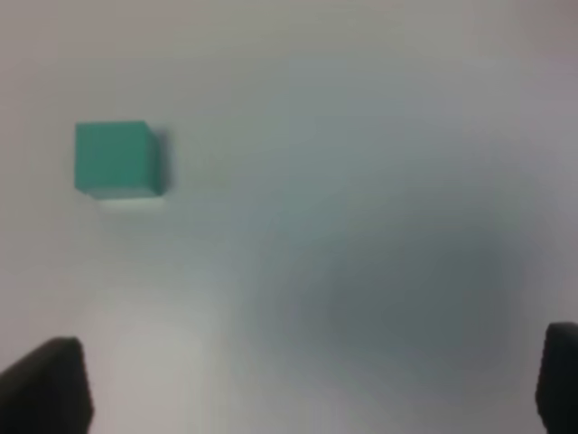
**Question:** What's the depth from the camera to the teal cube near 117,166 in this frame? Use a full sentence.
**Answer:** The camera is separated from the teal cube near 117,166 by 0.339 m.

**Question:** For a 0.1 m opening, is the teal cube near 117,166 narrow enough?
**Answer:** Yes

